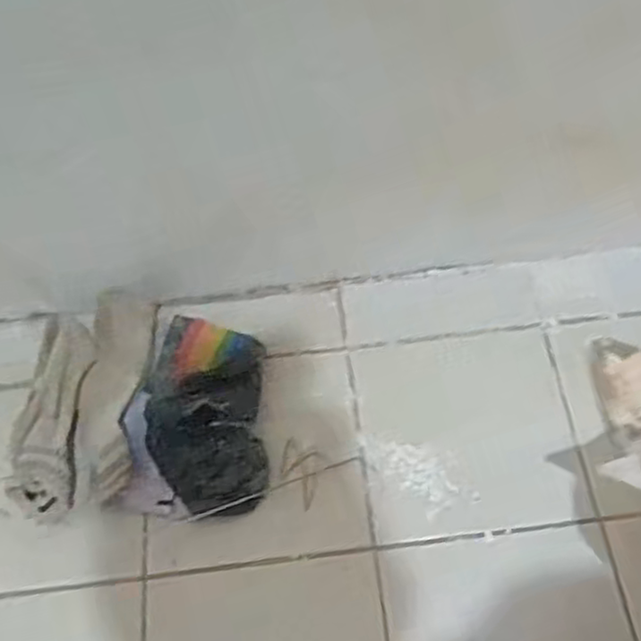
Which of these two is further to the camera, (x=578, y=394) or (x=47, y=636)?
(x=578, y=394)

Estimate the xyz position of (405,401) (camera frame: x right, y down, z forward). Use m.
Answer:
(0.083, 0.079, 0.685)

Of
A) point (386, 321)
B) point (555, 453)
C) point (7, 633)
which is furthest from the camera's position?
point (386, 321)

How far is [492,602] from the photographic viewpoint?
23.30 inches

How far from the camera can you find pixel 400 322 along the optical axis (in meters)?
0.733

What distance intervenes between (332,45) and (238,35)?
3.56 inches

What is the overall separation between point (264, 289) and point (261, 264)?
2.6 centimetres

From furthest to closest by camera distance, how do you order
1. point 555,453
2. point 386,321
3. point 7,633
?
point 386,321 → point 555,453 → point 7,633

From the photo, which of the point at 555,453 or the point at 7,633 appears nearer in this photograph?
the point at 7,633

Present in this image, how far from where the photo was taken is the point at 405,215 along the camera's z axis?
2.429 ft

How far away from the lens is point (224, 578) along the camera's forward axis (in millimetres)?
613

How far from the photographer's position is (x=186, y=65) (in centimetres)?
70.1

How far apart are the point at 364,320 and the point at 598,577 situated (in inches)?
12.89

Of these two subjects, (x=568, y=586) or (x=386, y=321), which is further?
(x=386, y=321)

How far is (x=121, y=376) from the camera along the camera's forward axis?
2.215 feet

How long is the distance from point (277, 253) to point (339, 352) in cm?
12.6

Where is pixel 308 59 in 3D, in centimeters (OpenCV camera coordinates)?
(-1.1, -25.3, 70.0)

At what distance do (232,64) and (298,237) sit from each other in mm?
180

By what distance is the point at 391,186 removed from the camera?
73.5 cm

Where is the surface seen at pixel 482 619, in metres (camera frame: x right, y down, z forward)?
(0.137, 0.253, 0.586)

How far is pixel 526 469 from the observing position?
0.643 m

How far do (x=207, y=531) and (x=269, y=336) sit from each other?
0.662 feet

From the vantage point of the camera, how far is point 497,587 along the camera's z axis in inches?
23.50
